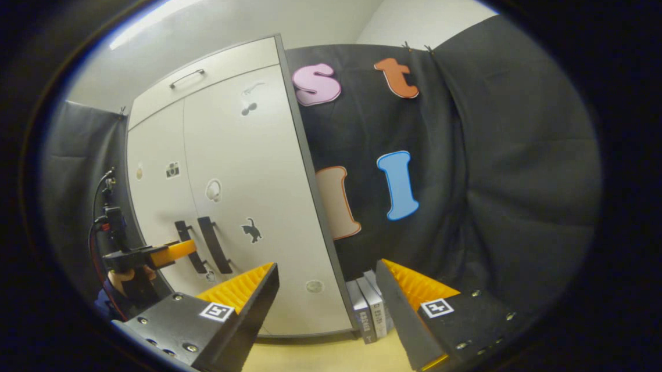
Give me the range from the camera to the point at (358, 304). A rough figure will do. Answer in a sentence.

The point at (358, 304) sits about 14 inches away.

how far between the point at (179, 146) and the point at (271, 250)
A rough figure will do. Answer in a sentence.

The distance is about 13 inches.

What depth would a depth sensor at the camera report for the point at (368, 245)? A rough figure will do. Tell me briefly.

28 inches or so.

Depth reading at the point at (363, 49)? A rough figure will do. Tell me briefly.

Around 27 inches.

Depth difference? the point at (446, 282) vs. the point at (270, 321). A rough figure will do. Tell me briefly.

Looks like 17 inches.

Depth reading at the point at (271, 250)? A rough figure will do. Answer in a sentence.

That's 13 inches.

How far off is the point at (179, 146) from whoever took this picture? A rough figure will do. Answer in a sentence.

The point at (179, 146) sits about 12 inches away.

